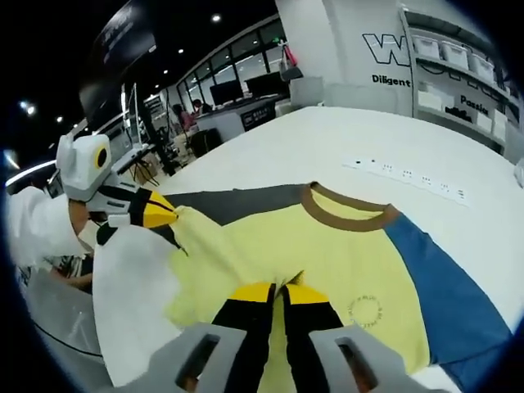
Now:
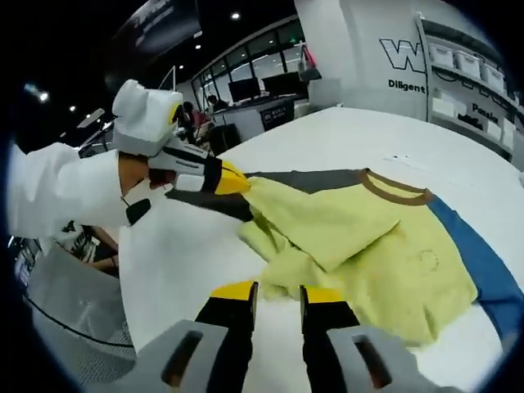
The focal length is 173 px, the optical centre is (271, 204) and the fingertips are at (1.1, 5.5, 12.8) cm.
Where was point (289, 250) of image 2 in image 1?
[198, 287]
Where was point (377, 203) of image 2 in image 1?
[314, 231]
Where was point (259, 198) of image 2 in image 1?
[183, 229]
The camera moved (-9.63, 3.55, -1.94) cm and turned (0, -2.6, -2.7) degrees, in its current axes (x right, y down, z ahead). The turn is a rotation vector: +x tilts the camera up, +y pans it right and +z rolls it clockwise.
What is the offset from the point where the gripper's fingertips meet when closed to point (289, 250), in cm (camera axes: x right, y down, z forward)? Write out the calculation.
Match in image 1: (198, 287)
Lens distortion: too large to triangulate
Depth by eye ≈ 18.1 cm
Right of the camera ≈ 1.9 cm
Down from the camera ≈ 5.0 cm
Offset = (right, down, depth) - fingertips = (1.9, 5.0, 18.1) - (1.1, 5.5, 12.8) = (0.8, -0.5, 5.3) cm
Between the fingers? no
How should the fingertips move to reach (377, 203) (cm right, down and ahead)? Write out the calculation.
Match in image 1: (314, 231)
Lens distortion: too large to triangulate
Depth by eye ≈ 22.0 cm
Right of the camera ≈ 15.4 cm
Down from the camera ≈ -0.2 cm
Offset = (right, down, depth) - fingertips = (15.4, -0.2, 22.0) - (1.1, 5.5, 12.8) = (14.3, -5.7, 9.2) cm
Between the fingers? no
